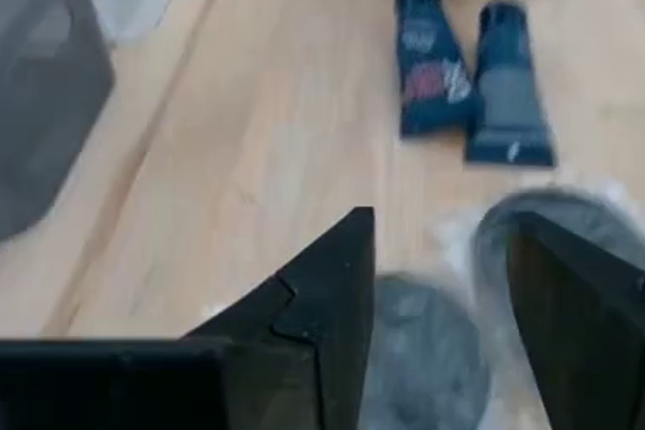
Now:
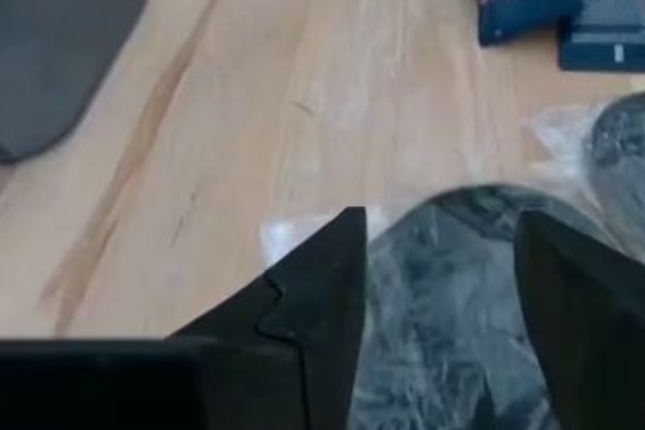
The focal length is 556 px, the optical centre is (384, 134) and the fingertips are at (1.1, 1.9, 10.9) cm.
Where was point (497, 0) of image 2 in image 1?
[414, 101]
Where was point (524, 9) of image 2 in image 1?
[436, 110]
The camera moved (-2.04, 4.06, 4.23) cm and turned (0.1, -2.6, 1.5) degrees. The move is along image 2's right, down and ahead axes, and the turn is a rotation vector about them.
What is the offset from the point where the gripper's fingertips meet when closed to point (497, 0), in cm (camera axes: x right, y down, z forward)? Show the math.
Same point in image 1: (414, 101)
Lens distortion: small
With the camera's turn undone = (414, 101) rotated by (-0.1, 2.6, -1.5) degrees = (439, 101)
Shift in y = 101 - 0 = 101 px
Pixels from centre = 101 - 134 = -33 px
Depth = (focal length * move down - pixels from centre * move ahead) / shift = (556 * 4.06 - (-33) * 4.23) / 101 = (2257.36 - (-139.59)) / 101 = 2396.95 / 101 = 23.7 cm
Right of the camera = (x - centre x) * depth / focal length = (497 - 384) * 23.7 / 556 = 4.8 cm
Down from the camera = (y - centre y) * depth / focal length = (0 - 134) * 23.7 / 556 = -5.7 cm
From the fingertips = (right, down, depth) - fingertips = (4.8, -5.7, 23.7) - (1.1, 1.9, 10.9) = (3.7, -7.6, 12.8) cm
Would closing now pinch that exact spot? no
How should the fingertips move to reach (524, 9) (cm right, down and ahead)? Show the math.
Same point in image 1: (436, 110)
Lens distortion: small
With the camera's turn undone = (436, 110) rotated by (-0.1, 2.6, -1.5) degrees = (461, 109)
Shift in y = 109 - 9 = 100 px
Pixels from centre = 109 - 134 = -25 px
Depth = (focal length * move down - pixels from centre * move ahead) / shift = (556 * 4.06 - (-25) * 4.23) / 100 = (2257.36 - (-105.75)) / 100 = 2363.11 / 100 = 23.6 cm
Right of the camera = (x - centre x) * depth / focal length = (524 - 384) * 23.6 / 556 = 5.9 cm
Down from the camera = (y - centre y) * depth / focal length = (9 - 134) * 23.6 / 556 = -5.3 cm
From the fingertips = (right, down, depth) - fingertips = (5.9, -5.3, 23.6) - (1.1, 1.9, 10.9) = (4.8, -7.2, 12.7) cm
Would closing now pinch that exact spot? no
